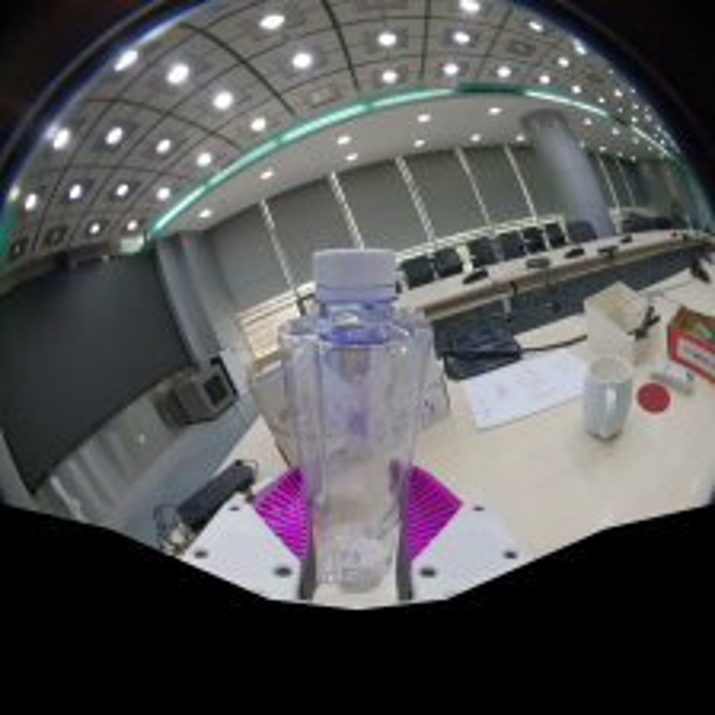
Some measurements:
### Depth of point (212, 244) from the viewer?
4.67 metres

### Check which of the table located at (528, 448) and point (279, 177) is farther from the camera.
point (279, 177)

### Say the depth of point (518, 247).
4.58 metres

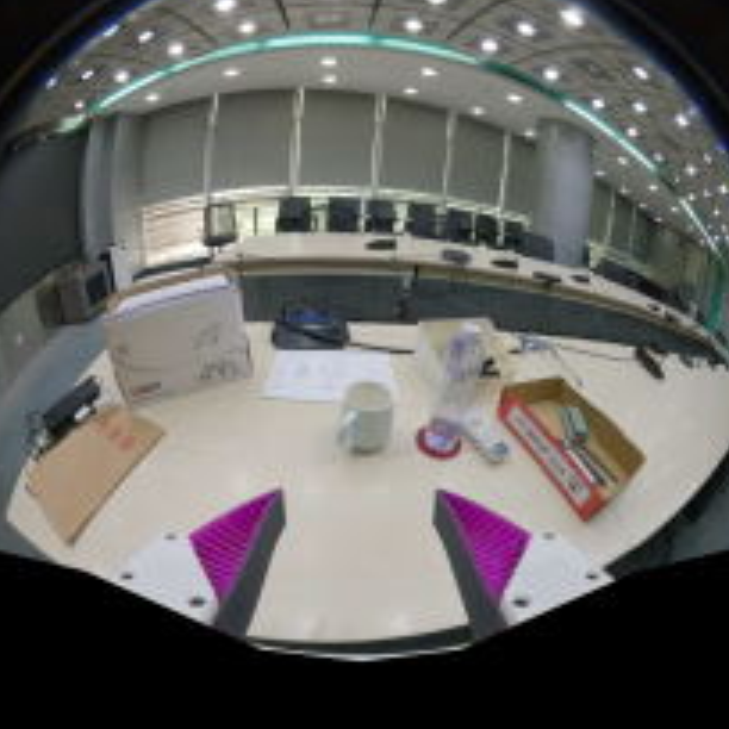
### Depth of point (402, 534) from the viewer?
0.40 metres

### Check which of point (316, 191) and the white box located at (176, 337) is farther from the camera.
point (316, 191)

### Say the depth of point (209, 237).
3.87 metres

